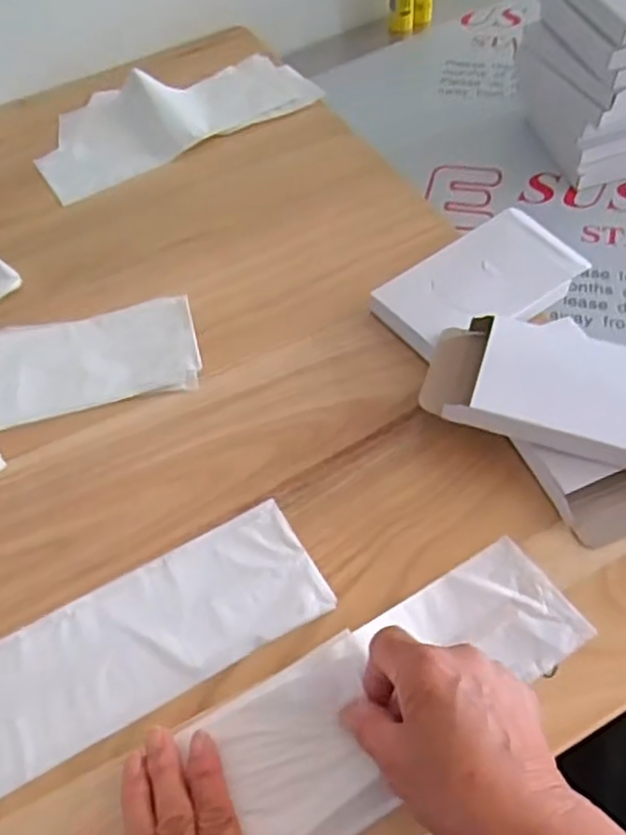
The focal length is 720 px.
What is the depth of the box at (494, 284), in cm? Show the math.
Edges: (399, 337), (560, 239)
Physical size ≈ 14.4 cm
Size in the image = √((560 − 399)² + (337 − 239)²) = 188 px
Distance = focal length × physical size ÷ size in the image = 720 × 14.4 ÷ 188 = 55.1 cm
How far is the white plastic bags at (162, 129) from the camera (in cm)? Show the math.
Edges: (37, 168), (287, 65)
Physical size ≈ 26.8 cm
Size in the image = √((287 − 37)² + (168 − 65)²) = 270 px
Distance = focal length × physical size ÷ size in the image = 720 × 26.8 ÷ 270 = 71.5 cm
